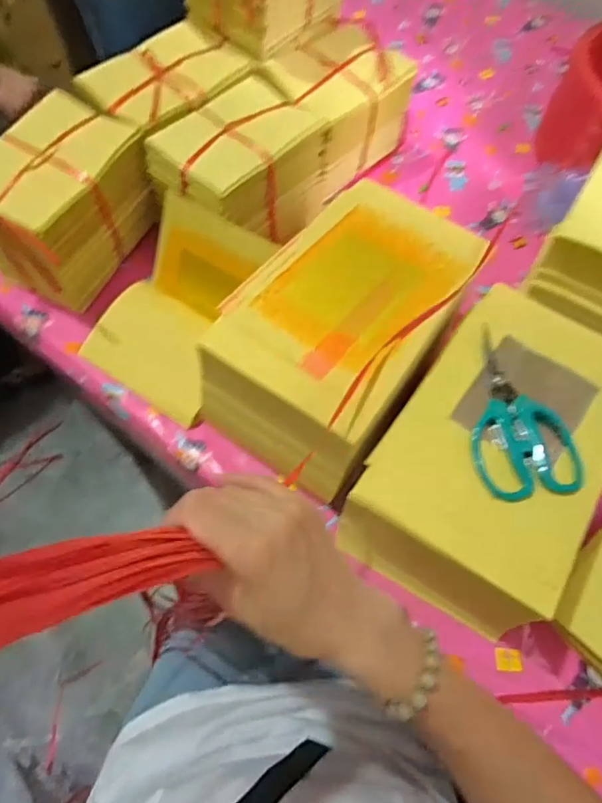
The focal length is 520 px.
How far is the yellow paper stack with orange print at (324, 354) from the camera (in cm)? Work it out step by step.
Edges: (404, 197), (249, 453)
Actual size ≈ 29.0 cm
Size in pixels = √((404 - 249)² + (453 - 197)²) = 299 px
Depth = focal length × actual size / size in pixels = 520 × 29.0 / 299 = 50.4 cm
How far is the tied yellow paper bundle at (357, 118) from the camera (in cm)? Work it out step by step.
Edges: (319, 25), (382, 160)
Actual size ≈ 19.3 cm
Size in pixels = √((382 - 319)² + (160 - 25)²) = 149 px
Depth = focal length × actual size / size in pixels = 520 × 19.3 / 149 = 67.4 cm
